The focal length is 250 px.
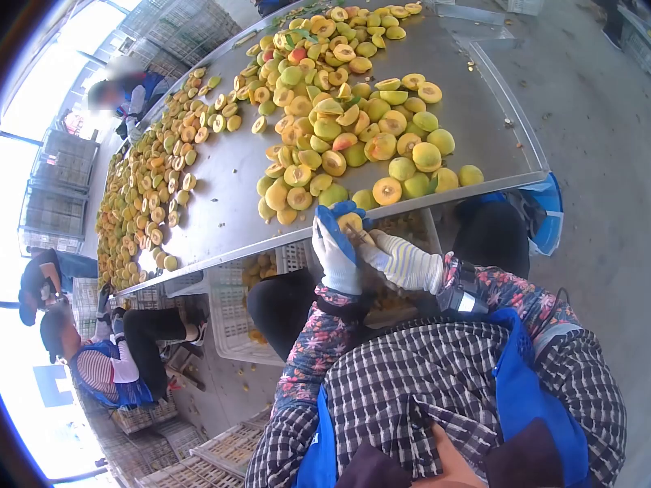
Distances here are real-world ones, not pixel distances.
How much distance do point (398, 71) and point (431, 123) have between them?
0.779 feet

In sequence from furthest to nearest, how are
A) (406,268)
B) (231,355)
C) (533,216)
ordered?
(231,355) → (533,216) → (406,268)

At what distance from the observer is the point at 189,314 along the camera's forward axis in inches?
46.15

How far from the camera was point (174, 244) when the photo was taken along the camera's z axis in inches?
31.95

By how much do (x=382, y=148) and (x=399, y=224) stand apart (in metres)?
0.352

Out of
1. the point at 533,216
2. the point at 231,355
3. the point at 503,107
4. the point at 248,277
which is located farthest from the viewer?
the point at 248,277

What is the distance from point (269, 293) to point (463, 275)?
0.367 m

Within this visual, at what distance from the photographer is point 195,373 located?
4.139 ft

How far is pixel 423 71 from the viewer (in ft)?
1.689

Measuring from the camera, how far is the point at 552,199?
18.11 inches

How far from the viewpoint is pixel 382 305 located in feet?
2.214

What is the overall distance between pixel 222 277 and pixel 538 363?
3.334 ft

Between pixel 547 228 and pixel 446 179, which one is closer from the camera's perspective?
pixel 446 179

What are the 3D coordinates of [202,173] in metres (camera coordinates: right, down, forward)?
(-0.440, -0.249, 0.783)

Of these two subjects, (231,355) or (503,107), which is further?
(231,355)

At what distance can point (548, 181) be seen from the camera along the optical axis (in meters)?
0.448

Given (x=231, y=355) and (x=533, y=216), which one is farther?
(x=231, y=355)

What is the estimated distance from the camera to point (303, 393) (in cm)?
31.9

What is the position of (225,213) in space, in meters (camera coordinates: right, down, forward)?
(-0.297, -0.090, 0.693)

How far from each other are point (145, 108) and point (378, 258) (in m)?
1.885

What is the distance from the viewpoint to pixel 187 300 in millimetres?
1211

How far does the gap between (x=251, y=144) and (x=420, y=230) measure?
57.8 cm

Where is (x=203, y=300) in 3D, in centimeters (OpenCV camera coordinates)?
(-68.9, 30.5, 125.8)
